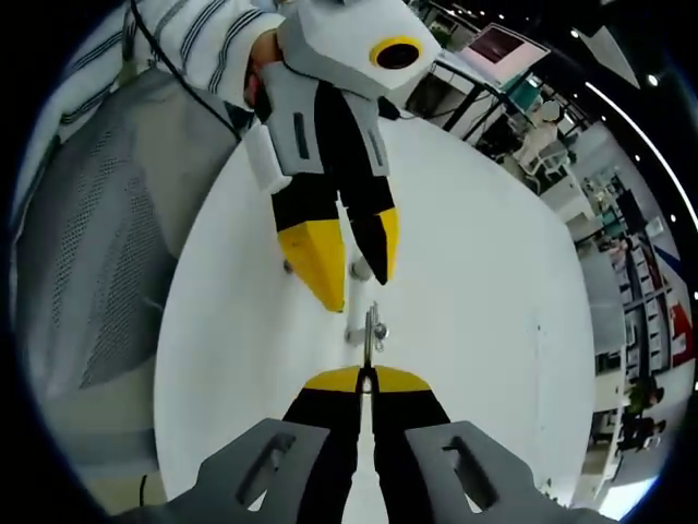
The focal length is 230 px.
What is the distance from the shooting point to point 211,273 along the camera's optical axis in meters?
0.190

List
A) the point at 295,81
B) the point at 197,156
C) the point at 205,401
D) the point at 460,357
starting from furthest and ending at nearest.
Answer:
1. the point at 460,357
2. the point at 197,156
3. the point at 205,401
4. the point at 295,81

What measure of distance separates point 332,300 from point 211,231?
0.180m

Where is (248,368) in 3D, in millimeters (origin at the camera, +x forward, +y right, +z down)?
(173, -101, 92)

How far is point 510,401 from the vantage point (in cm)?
26.2

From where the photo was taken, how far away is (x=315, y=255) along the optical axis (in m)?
0.099

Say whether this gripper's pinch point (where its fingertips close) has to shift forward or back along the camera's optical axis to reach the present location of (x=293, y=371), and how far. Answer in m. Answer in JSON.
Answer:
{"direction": "forward", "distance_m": 0.062}

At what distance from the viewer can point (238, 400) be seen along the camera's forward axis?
157mm

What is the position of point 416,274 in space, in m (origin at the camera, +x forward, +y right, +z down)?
(0.280, 0.067, 0.011)

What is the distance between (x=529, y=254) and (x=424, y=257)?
0.333 m

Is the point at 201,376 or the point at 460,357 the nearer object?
the point at 201,376

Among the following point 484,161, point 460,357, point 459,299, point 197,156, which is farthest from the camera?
point 484,161

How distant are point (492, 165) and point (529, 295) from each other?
0.385 m

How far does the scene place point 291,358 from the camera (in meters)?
0.192

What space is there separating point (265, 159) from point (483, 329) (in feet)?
1.077

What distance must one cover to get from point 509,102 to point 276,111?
1919 mm

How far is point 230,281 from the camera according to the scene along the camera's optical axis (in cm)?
19.6

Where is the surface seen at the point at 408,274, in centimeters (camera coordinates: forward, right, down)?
(27.5, 5.6, 1.1)

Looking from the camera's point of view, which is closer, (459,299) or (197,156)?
(197,156)

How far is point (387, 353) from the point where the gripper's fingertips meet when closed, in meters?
0.108

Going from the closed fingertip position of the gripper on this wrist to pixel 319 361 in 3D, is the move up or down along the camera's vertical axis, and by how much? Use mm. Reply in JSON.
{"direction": "down", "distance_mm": 28}

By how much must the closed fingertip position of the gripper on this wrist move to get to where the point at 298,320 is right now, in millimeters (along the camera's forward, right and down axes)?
(83, -64, -10)

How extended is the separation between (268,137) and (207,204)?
0.613 ft

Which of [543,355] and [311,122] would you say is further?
[543,355]

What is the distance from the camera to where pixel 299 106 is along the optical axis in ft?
0.287

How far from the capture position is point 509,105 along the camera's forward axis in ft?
3.749

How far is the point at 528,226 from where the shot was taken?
19.12 inches
